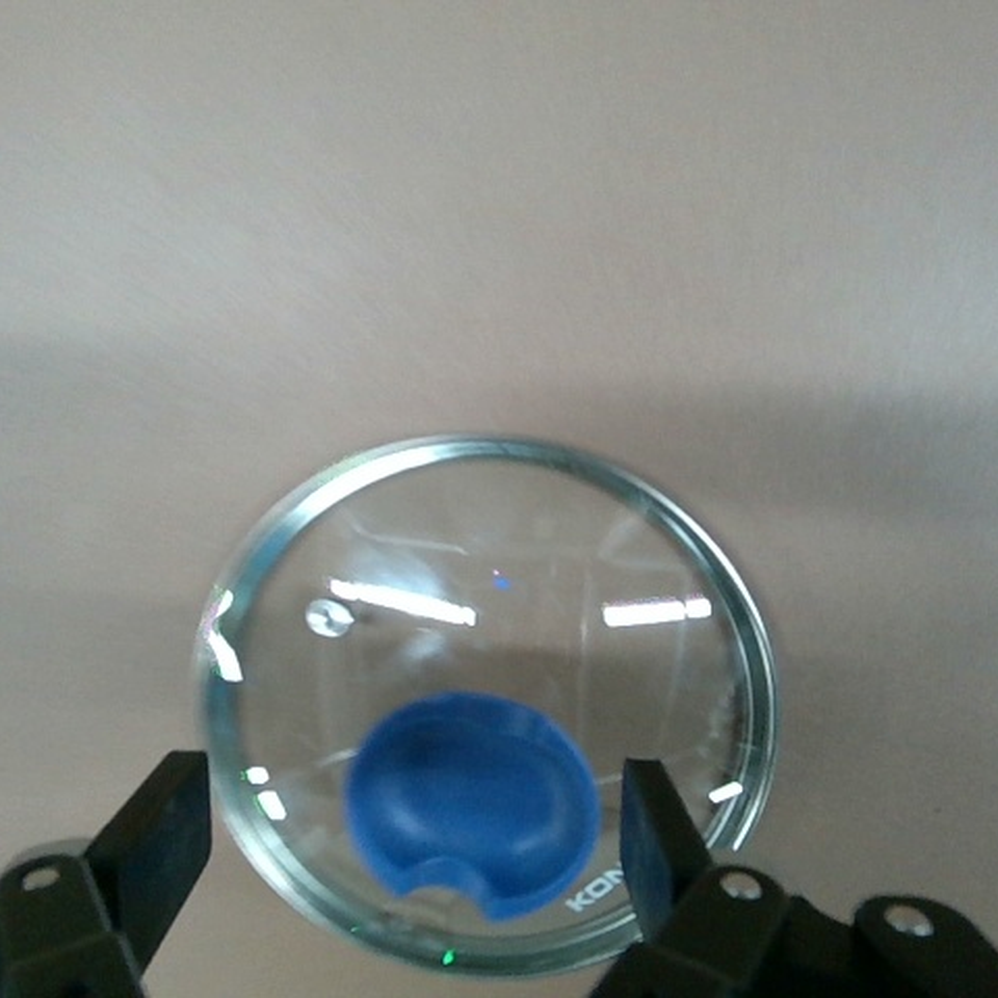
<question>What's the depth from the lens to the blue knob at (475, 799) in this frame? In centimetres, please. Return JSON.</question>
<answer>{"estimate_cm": 19.0}</answer>
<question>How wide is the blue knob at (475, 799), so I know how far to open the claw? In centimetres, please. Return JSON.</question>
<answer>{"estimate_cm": 6.2}</answer>
